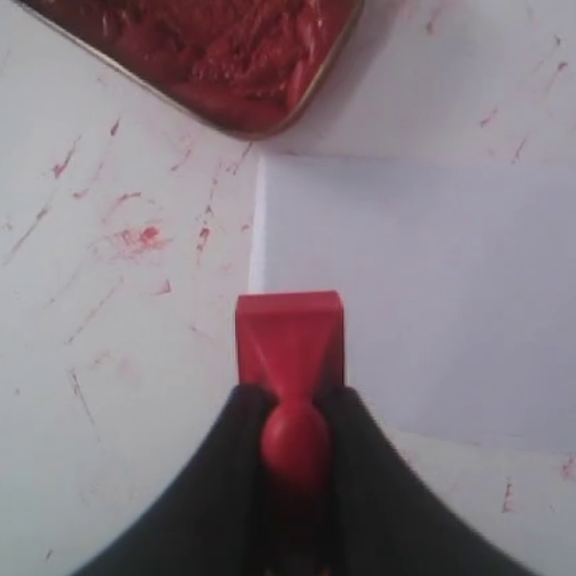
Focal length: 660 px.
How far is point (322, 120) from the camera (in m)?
0.25
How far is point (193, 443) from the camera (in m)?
0.27
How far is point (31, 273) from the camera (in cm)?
26.2
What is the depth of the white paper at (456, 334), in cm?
25.7
